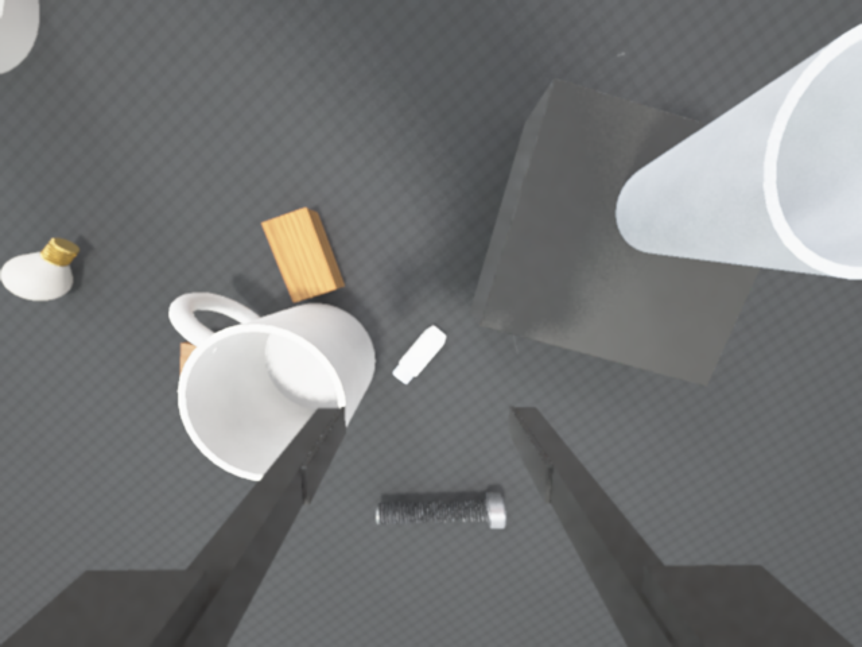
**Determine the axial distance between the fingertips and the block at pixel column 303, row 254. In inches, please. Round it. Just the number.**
4

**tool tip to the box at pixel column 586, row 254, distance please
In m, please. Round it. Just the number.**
0.13

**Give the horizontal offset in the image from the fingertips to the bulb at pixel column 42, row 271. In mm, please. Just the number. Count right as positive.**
-253

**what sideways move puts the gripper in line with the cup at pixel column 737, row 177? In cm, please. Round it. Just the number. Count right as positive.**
9

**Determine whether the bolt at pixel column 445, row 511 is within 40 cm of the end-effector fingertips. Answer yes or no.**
Yes.

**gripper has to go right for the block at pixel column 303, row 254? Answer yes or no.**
No.

